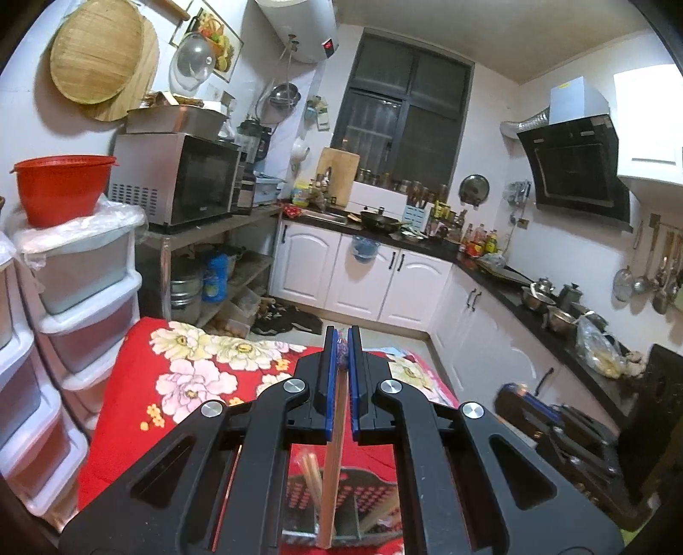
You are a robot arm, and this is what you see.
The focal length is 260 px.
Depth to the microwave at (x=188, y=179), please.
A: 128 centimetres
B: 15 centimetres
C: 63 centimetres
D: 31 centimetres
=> C: 63 centimetres
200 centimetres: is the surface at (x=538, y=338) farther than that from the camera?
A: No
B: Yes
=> A: No
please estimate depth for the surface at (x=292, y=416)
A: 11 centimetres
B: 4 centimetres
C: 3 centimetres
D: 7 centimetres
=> D: 7 centimetres
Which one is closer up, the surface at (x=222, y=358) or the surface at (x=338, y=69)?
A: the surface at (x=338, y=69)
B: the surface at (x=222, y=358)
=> B: the surface at (x=222, y=358)
